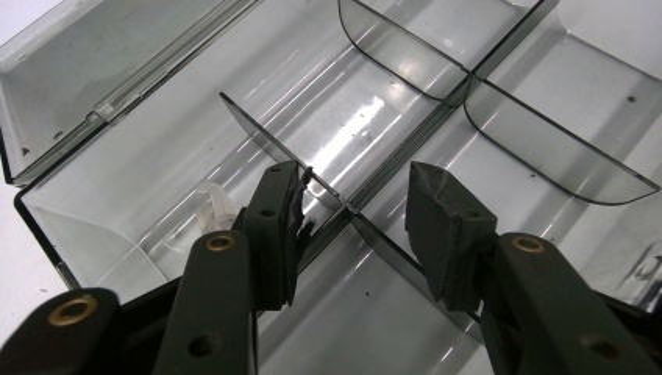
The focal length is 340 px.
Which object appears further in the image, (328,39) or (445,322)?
(328,39)

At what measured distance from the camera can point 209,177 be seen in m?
0.134

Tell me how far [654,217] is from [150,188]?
0.181 metres

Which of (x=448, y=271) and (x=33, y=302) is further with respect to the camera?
(x=33, y=302)

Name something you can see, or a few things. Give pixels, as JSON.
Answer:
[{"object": "open clear plastic organiser box", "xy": [117, 211]}, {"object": "thin smoky divider", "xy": [272, 149]}]

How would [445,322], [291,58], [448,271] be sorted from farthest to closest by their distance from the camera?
[291,58] > [445,322] > [448,271]

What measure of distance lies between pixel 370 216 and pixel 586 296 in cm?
7.3

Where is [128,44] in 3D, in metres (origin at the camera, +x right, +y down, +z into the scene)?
(-0.098, -0.070, 0.163)

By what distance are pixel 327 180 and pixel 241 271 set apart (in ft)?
0.235

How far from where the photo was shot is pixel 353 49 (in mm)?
147

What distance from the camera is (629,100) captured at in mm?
127

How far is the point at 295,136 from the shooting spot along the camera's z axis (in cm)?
13.6

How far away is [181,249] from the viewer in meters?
0.125

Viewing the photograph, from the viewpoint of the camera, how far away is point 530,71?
0.135 metres

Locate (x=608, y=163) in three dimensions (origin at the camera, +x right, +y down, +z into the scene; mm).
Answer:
(84, -7, 102)

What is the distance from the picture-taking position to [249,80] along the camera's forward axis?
0.148 m

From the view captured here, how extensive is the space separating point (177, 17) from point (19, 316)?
0.467 feet

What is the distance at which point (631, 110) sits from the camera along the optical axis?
12.5 cm
